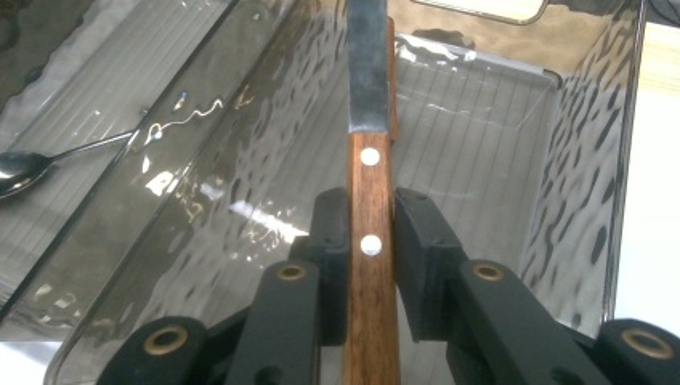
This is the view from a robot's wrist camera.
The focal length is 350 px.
(1) Depth of pixel (433, 29) from the viewer?
Options: 9.5 inches | 14.2 inches | 6.4 inches | 21.1 inches
Solution: 9.5 inches
(2) What's the z-distance of pixel (80, 18) from the camera?
Options: 16.2 inches | 6.5 inches | 25.5 inches | 10.3 inches
Solution: 10.3 inches
(3) I want the one farther from the camera, pixel (26, 72) or pixel (579, 76).
Options: pixel (26, 72) | pixel (579, 76)
Solution: pixel (26, 72)
(4) How far away does pixel (404, 87) sit from the point where this was shot?
Options: 6.3 inches | 2.8 inches | 9.4 inches | 4.2 inches
Solution: 9.4 inches
(5) Compare the depth of pixel (63, 315) and pixel (372, 114); which is closer to the camera?
Options: pixel (63, 315) | pixel (372, 114)
Solution: pixel (372, 114)
(6) Can you estimate how far pixel (26, 72) is from pixel (80, 18)?
Options: 1.1 inches | 2.4 inches
Solution: 2.4 inches
